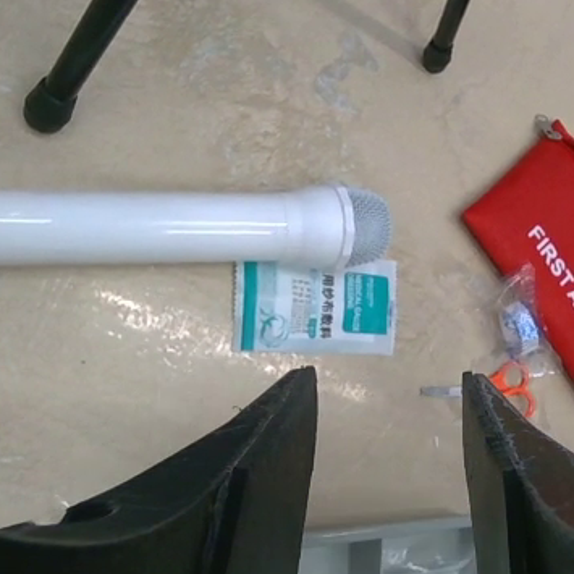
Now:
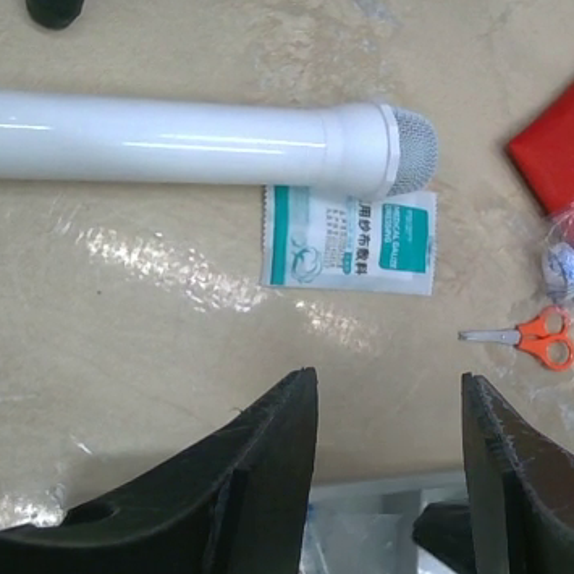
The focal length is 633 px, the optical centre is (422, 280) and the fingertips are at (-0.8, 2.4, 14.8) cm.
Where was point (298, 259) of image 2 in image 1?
[266, 326]
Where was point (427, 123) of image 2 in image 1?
[381, 201]
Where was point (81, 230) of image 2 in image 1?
[68, 307]
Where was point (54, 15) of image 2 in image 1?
[47, 122]
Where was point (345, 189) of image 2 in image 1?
[307, 263]
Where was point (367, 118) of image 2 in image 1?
[325, 200]
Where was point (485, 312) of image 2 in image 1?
[446, 369]
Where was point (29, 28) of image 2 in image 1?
[26, 133]
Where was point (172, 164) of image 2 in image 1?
[150, 246]
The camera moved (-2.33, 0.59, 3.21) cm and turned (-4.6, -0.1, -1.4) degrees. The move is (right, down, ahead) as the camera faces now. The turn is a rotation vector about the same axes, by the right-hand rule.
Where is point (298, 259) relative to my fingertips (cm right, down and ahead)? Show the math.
In image 1: (266, 326)
Lens distortion: small
Without the rotation = (266, 326) rotated by (4.6, 0.1, 1.4) degrees = (267, 271)
Disparity in x = 267 - 298 = -31 px
Pixels from centre = 267 - 422 = -155 px
Depth = (focal length · move right - pixels from centre · move ahead) / disparity = (633 · (-2.33) - (-155) · 3.21) / (-31) = (-1474.89 - (-497.55)) / (-31) = -977.34 / (-31) = 31.5 cm
Right of the camera = (x - centre x) · depth / focal length = (298 - 422) · 31.5 / 633 = -6.2 cm
Down from the camera = (y - centre y) · depth / focal length = (259 - 280) · 31.5 / 633 = -1.0 cm
Offset = (right, down, depth) - fingertips = (-6.2, -1.0, 31.5) - (-0.8, 2.4, 14.8) = (-5.4, -3.4, 16.7) cm
Is that point where the fingertips would close? no
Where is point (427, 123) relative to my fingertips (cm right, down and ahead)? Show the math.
In image 1: (381, 201)
Lens distortion: small
Without the rotation = (381, 201) rotated by (4.6, 0.1, 1.4) degrees = (384, 148)
Disparity in x = 384 - 427 = -43 px
Pixels from centre = 384 - 422 = -38 px
Depth = (focal length · move right - pixels from centre · move ahead) / disparity = (633 · (-2.33) - (-38) · 3.21) / (-43) = (-1474.89 - (-121.98)) / (-43) = -1352.91 / (-43) = 31.5 cm
Right of the camera = (x - centre x) · depth / focal length = (427 - 422) · 31.5 / 633 = 0.2 cm
Down from the camera = (y - centre y) · depth / focal length = (123 - 280) · 31.5 / 633 = -7.8 cm
Offset = (right, down, depth) - fingertips = (0.2, -7.8, 31.5) - (-0.8, 2.4, 14.8) = (1.0, -10.2, 16.7) cm
Is that point where the fingertips would close? no
